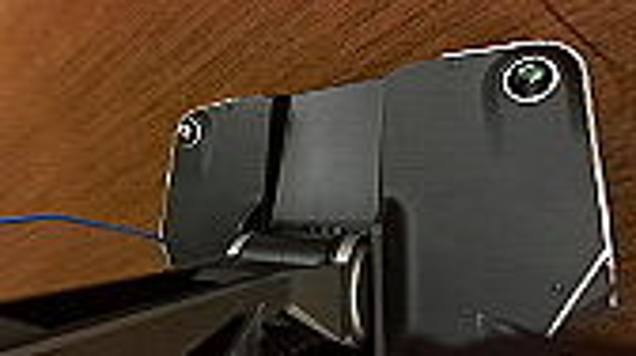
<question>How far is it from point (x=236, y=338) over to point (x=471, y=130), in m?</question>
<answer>0.379 meters</answer>
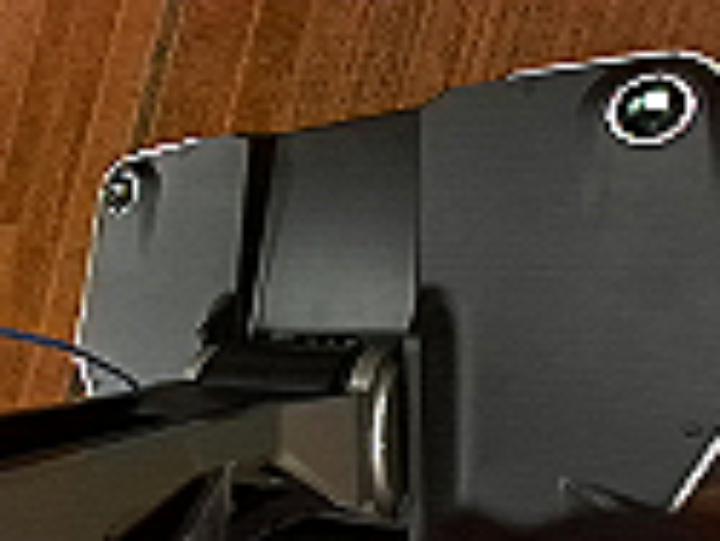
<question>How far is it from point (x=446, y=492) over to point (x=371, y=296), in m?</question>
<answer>0.175 meters</answer>
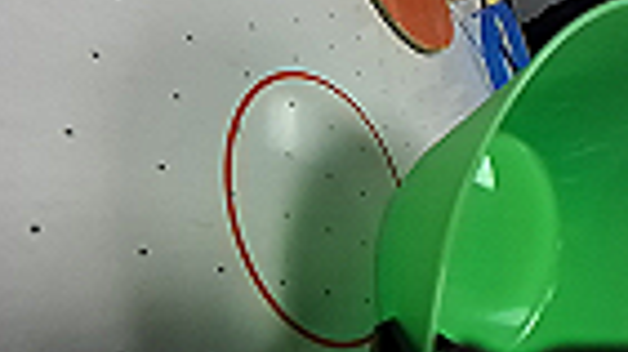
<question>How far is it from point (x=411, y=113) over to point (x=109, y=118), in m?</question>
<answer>0.197 meters</answer>
